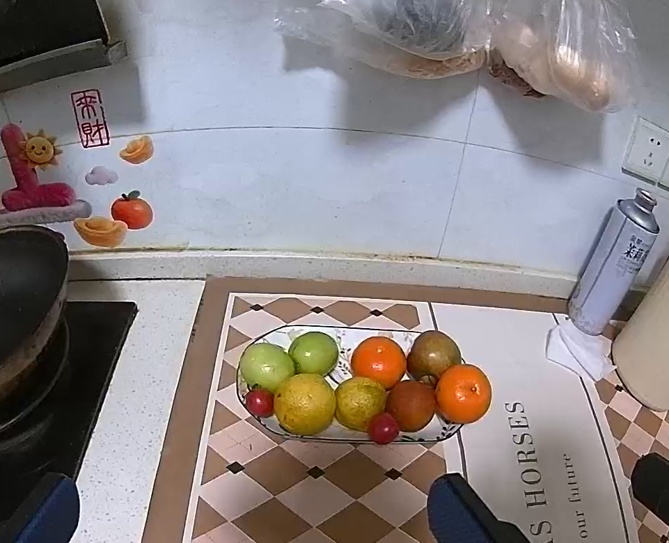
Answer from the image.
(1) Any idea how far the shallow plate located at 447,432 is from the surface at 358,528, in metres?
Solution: 0.140 metres
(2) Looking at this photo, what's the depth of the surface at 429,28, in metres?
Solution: 0.326 metres
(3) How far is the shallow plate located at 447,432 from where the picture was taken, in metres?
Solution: 0.426 metres
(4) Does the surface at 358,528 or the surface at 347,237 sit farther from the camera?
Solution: The surface at 347,237
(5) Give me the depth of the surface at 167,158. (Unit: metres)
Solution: 0.506 metres
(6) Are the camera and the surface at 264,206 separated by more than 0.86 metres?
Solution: No
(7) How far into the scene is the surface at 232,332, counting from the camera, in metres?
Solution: 0.539 metres
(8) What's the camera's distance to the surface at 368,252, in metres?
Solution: 0.623 metres
